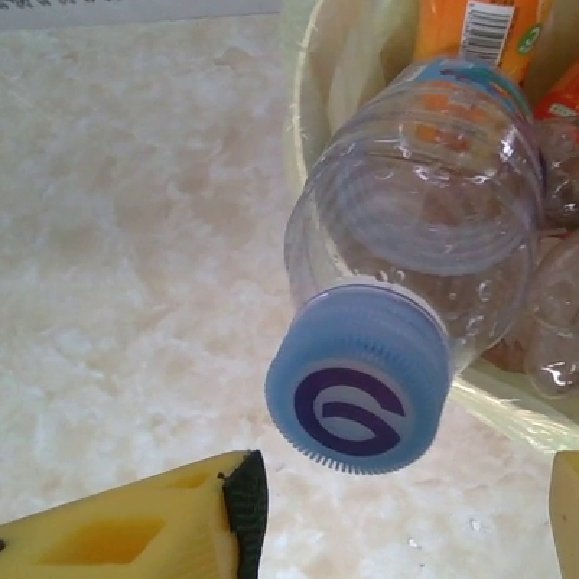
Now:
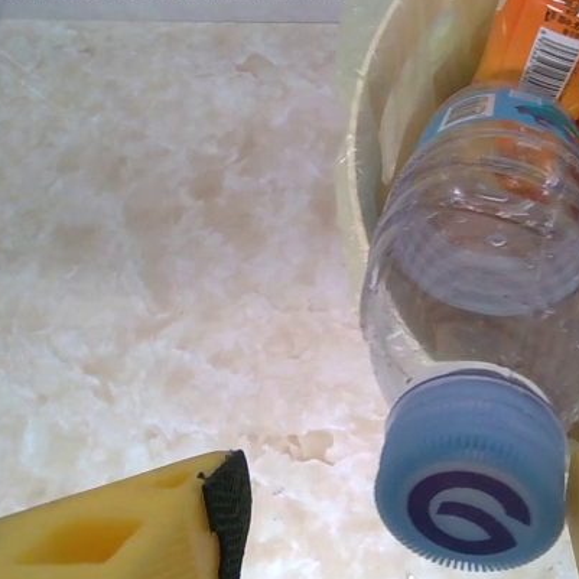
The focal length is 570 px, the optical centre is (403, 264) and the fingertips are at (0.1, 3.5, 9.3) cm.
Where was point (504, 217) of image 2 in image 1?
[418, 162]
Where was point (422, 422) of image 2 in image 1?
[305, 326]
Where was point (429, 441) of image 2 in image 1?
[309, 341]
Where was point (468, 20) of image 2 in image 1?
out of view
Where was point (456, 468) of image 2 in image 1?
[332, 365]
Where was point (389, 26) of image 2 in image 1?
out of view
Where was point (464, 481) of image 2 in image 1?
[340, 378]
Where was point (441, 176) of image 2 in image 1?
[360, 130]
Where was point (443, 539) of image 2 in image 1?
[332, 441]
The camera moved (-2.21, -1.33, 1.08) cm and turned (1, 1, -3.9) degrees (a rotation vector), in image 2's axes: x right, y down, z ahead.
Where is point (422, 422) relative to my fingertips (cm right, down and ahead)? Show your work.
Same point in image 1: (305, 326)
Lens distortion: small
Without the rotation = (305, 326) rotated by (-1, -1, 3.9) degrees = (290, 329)
Parallax in x = 290 − 422 = -132 px
Pixels from centre = 290 − 403 = -113 px
Depth = (focal length × move right − pixels from centre × move ahead) ÷ parallax = (570 × (-2.21) − (-113) × 1.08) ÷ (-132) = (-1259.7 − (-122.04)) ÷ (-132) = -1137.66 ÷ (-132) = 8.6 cm
Right of the camera = (x − centre x) × depth ÷ focal length = (422 − 403) × 8.6 ÷ 570 = 0.3 cm
Down from the camera = (y − centre y) × depth ÷ focal length = (422 − 264) × 8.6 ÷ 570 = 2.4 cm
Offset = (right, down, depth) − fingertips = (0.3, 2.4, 8.6) − (0.1, 3.5, 9.3) = (0.2, -1.1, -0.7) cm
Between the fingers? maybe
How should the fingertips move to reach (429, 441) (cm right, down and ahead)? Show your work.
Same point in image 1: (309, 341)
Lens distortion: small
Without the rotation = (309, 341) rotated by (-1, -1, 3.9) degrees = (293, 344)
Parallax in x = 293 − 429 = -136 px
Pixels from centre = 293 − 403 = -110 px
Depth = (focal length × move right − pixels from centre × move ahead) ÷ parallax = (570 × (-2.21) − (-110) × 1.08) ÷ (-136) = (-1259.7 − (-118.8)) ÷ (-136) = -1140.9 ÷ (-136) = 8.4 cm
Right of the camera = (x − centre x) × depth ÷ focal length = (429 − 403) × 8.4 ÷ 570 = 0.4 cm
Down from the camera = (y − centre y) × depth ÷ focal length = (441 − 264) × 8.4 ÷ 570 = 2.6 cm
Offset = (right, down, depth) − fingertips = (0.4, 2.6, 8.4) − (0.1, 3.5, 9.3) = (0.3, -0.9, -0.9) cm
Between the fingers? maybe
